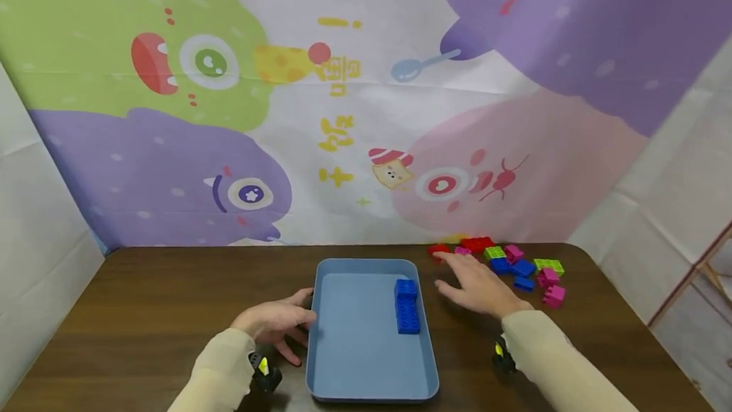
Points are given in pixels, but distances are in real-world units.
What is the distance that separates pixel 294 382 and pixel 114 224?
0.483 m

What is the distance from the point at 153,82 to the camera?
0.477 m

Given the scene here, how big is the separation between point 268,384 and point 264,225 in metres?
0.339

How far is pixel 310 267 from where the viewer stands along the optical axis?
0.716m

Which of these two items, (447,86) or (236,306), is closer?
(447,86)

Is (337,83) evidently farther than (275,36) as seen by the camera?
Yes

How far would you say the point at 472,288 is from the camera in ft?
1.871

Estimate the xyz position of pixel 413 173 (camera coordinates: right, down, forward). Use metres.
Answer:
(0.078, -0.060, 0.600)

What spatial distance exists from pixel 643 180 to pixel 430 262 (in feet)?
1.318

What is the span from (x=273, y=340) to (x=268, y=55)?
44.9cm

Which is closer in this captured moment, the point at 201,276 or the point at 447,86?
the point at 447,86

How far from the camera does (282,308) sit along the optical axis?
51.0cm

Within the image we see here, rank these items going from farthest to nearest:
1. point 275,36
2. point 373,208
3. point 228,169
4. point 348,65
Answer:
point 373,208 → point 228,169 → point 348,65 → point 275,36

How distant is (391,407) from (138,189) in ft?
1.883

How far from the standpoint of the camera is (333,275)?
68.0cm

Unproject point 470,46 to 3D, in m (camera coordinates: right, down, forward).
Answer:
(0.134, -0.227, 0.467)

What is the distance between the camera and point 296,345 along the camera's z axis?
55.9cm

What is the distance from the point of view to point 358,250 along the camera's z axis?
30.64 inches

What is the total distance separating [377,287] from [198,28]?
20.61 inches

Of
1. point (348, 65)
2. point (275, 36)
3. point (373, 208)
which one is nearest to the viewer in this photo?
point (275, 36)

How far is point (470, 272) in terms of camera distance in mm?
592

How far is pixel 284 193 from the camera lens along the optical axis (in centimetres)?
64.9

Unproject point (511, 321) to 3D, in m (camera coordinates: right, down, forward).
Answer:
(0.197, 0.175, 0.501)
